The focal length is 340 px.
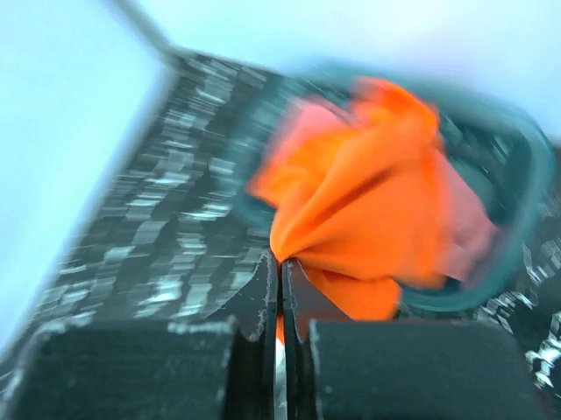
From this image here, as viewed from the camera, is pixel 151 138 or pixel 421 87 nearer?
pixel 421 87

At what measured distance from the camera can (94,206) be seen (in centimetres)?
61.4

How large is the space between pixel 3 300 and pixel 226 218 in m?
0.446

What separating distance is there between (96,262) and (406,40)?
22.34 inches

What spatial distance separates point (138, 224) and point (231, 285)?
0.206 meters

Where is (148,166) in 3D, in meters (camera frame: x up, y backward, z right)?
(0.083, -0.600, -0.237)

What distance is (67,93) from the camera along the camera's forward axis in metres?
0.577

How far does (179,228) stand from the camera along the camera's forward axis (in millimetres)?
546

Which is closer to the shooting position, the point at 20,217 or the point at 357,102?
the point at 357,102

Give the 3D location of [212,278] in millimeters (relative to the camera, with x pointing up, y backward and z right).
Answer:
(-96, -505, -105)

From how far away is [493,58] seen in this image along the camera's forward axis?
350 millimetres

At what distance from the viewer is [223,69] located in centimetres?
60.7

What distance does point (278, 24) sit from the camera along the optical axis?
461 mm

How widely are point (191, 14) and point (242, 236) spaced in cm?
35.9

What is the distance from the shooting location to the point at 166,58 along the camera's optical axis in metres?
0.661

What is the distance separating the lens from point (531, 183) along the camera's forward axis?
405 millimetres

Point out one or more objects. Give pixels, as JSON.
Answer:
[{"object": "orange t-shirt", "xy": [368, 202]}]

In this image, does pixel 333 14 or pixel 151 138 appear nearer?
pixel 333 14
